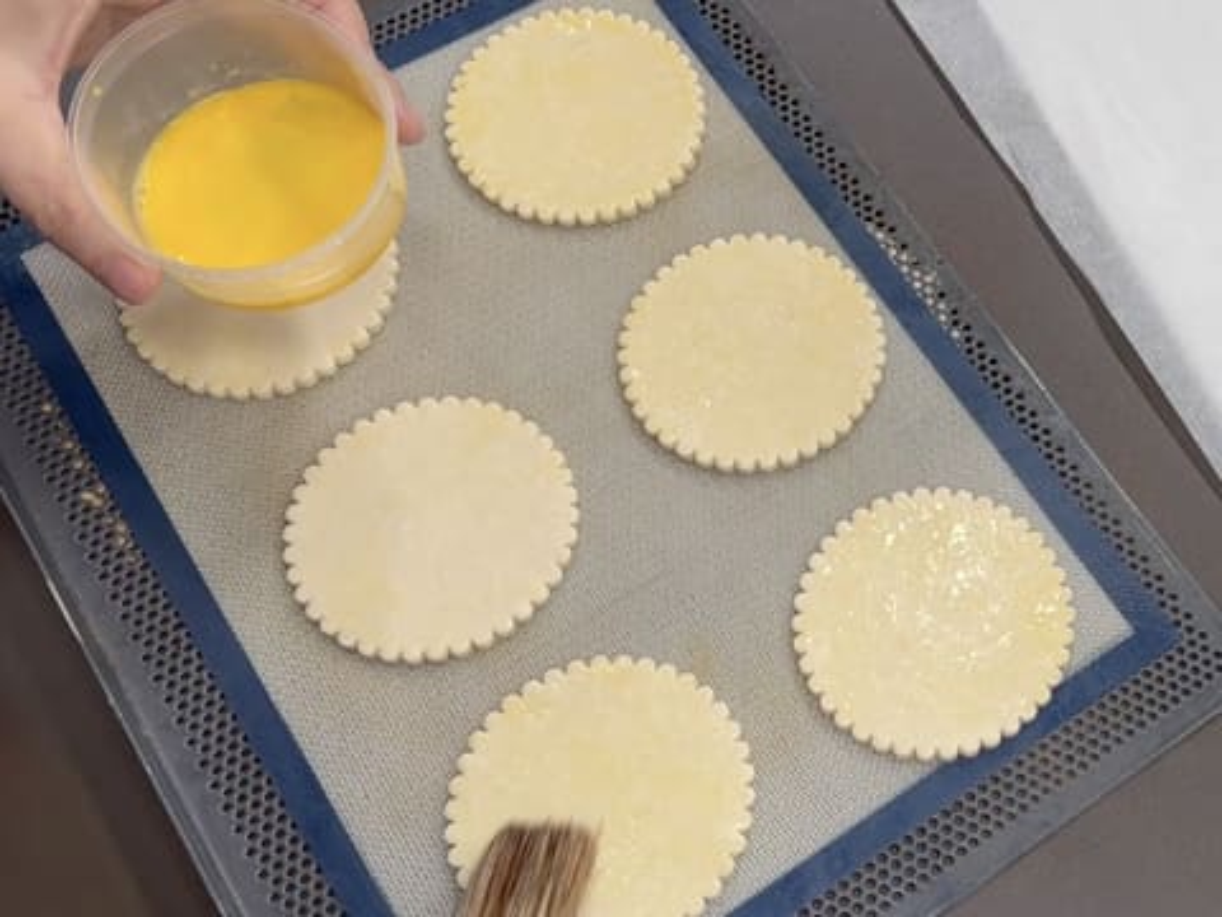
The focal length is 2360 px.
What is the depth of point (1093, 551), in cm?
85.0
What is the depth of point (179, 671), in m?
0.832
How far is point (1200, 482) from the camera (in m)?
0.868
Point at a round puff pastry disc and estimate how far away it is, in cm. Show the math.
Position in the image: (431, 531)
Opposite edges: (296, 589), (566, 467)
Size in the image = sqrt((566 - 296)**2 + (589 - 467)**2) = 296 px
Physical size ~ 10.6 cm
Distance = focal length * physical size / size in the image = 2360 * 10.6 / 296 = 84.5 cm
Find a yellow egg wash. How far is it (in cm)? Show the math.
Position in the image: (258, 174)
Opposite edges: (138, 220), (383, 128)
Size in the image = sqrt((383 - 138)**2 + (220 - 128)**2) = 262 px
Physical size ~ 9.3 cm
Distance = focal length * physical size / size in the image = 2360 * 9.3 / 262 = 83.8 cm
